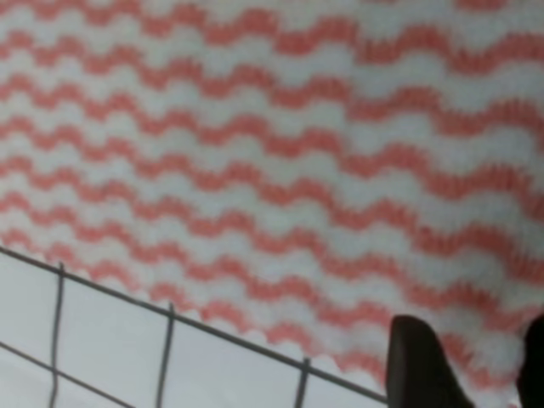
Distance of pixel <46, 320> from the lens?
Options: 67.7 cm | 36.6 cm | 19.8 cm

19.8 cm

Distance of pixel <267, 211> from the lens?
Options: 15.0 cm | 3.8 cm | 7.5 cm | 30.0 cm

15.0 cm

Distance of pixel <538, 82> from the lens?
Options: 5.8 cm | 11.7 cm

11.7 cm

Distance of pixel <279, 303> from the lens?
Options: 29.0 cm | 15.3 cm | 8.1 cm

15.3 cm

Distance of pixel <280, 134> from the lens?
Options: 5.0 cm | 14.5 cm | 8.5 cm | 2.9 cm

14.5 cm

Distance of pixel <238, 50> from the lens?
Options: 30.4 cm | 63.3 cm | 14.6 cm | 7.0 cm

14.6 cm

